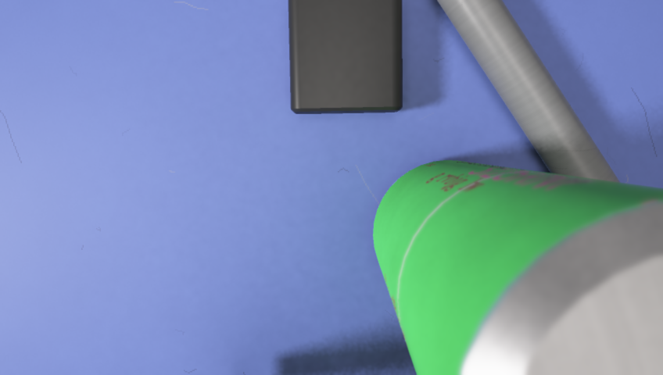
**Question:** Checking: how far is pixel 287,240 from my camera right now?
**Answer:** Approximately 18.6 centimeters

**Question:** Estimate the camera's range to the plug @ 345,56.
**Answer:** Approximately 16.4 centimeters

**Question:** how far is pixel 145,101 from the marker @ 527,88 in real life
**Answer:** Approximately 13.4 centimeters

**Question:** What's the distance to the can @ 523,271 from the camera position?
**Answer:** Approximately 5.4 centimeters

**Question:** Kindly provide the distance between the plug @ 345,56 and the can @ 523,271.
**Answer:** Approximately 12.2 centimeters

